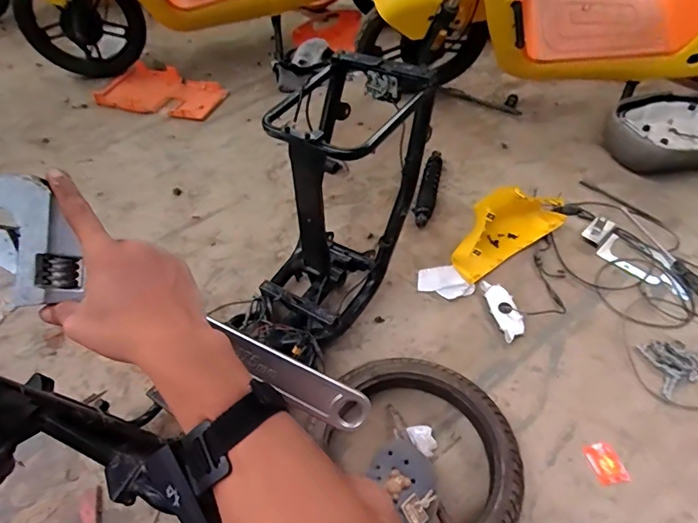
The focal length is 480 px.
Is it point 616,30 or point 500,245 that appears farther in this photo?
point 616,30

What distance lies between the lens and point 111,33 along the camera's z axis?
1525 mm

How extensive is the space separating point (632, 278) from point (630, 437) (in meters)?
0.385

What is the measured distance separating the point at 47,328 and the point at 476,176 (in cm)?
111.0

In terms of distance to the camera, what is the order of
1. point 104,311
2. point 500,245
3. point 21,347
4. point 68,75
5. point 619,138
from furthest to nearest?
point 68,75 → point 619,138 → point 500,245 → point 21,347 → point 104,311

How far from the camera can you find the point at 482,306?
1037 millimetres

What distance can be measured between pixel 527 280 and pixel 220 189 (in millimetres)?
785

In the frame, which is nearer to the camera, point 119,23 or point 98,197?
point 98,197

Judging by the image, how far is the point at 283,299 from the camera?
0.955 metres

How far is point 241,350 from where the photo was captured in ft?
1.288

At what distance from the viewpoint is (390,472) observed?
2.334ft

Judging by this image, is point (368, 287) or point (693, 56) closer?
point (368, 287)

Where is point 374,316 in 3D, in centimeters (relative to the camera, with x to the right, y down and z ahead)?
(5.4, 12.1, 102.5)

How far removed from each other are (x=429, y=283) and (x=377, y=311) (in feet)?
0.461

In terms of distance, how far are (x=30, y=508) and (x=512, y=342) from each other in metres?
0.927

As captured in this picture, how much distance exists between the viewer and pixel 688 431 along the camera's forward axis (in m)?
0.861

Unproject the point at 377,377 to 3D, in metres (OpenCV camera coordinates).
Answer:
(0.051, 0.213, 0.867)

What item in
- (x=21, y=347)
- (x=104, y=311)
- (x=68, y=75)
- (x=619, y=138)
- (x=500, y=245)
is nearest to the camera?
(x=104, y=311)

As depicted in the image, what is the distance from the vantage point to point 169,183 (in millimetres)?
1279

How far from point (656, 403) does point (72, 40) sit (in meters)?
1.778

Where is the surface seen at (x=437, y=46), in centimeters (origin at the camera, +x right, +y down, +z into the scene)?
(24.3, -59.5, 136.1)

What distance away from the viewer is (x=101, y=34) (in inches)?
58.57

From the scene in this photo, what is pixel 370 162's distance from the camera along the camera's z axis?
136.1 cm
